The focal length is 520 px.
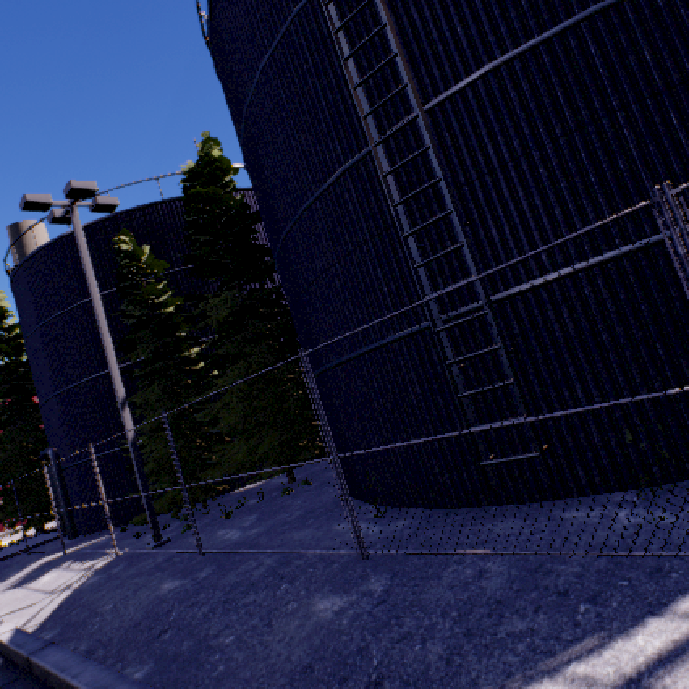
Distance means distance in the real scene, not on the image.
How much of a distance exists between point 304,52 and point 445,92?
326 cm

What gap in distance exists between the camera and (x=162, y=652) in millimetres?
7684

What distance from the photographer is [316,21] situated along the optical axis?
8837 millimetres

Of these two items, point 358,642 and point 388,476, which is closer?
point 358,642

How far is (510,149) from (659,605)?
220 inches

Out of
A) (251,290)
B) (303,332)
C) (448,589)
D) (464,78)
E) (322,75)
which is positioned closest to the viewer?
(448,589)

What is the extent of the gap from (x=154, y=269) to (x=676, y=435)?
59.7 ft

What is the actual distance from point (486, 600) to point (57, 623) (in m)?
9.93

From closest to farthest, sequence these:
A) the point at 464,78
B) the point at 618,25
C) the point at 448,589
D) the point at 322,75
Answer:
the point at 448,589
the point at 618,25
the point at 464,78
the point at 322,75

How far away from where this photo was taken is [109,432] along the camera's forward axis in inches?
863

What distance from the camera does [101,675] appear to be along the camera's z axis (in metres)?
6.38

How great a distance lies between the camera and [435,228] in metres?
7.81

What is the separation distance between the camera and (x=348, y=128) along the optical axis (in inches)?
344

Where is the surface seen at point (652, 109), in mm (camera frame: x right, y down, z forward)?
(3899, -2981, 6078)

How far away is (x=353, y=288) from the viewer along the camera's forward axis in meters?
9.47

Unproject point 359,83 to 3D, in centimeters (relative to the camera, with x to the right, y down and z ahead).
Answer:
(26, -414, 790)

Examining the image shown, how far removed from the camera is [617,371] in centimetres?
653

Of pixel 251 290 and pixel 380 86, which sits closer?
pixel 380 86

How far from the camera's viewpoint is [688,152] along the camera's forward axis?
5962mm

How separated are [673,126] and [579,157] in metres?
1.13

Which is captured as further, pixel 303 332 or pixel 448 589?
pixel 303 332

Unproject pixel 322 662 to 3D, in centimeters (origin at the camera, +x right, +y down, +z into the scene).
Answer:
(-20, 320, 553)

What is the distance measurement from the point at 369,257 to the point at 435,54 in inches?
132
